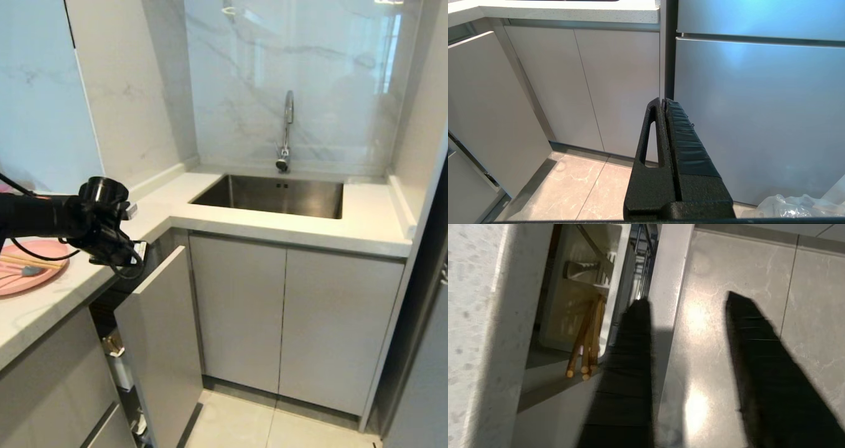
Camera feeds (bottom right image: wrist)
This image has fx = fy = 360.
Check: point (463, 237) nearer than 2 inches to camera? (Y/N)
N

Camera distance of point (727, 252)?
roughly 93.3 centimeters

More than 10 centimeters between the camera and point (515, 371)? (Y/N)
Y

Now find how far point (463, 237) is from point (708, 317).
roughly 83.7 centimeters

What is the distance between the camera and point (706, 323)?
roughly 94.5 centimeters

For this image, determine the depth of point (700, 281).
roughly 94.1 centimeters

